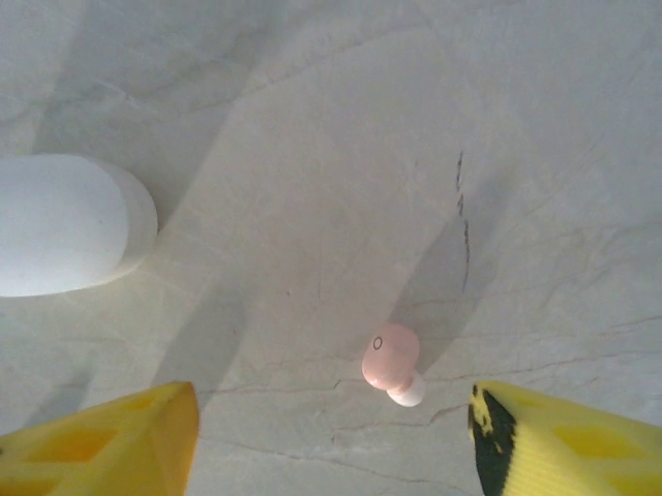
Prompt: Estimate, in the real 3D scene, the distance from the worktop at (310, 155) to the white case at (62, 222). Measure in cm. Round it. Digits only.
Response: 8

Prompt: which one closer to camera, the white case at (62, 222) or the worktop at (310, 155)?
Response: white case

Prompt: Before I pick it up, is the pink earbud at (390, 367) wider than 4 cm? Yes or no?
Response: no

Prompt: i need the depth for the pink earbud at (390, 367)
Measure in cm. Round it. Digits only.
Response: 13

